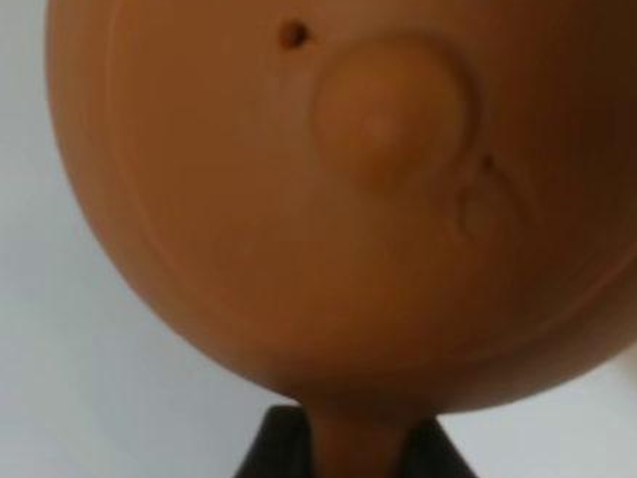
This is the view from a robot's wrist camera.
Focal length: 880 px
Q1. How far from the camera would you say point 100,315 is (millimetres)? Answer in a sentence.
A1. The camera is 371 millimetres from point 100,315.

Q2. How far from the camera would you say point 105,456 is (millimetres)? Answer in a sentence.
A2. The camera is 384 millimetres from point 105,456.

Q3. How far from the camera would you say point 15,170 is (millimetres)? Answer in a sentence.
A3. The camera is 360 millimetres from point 15,170.

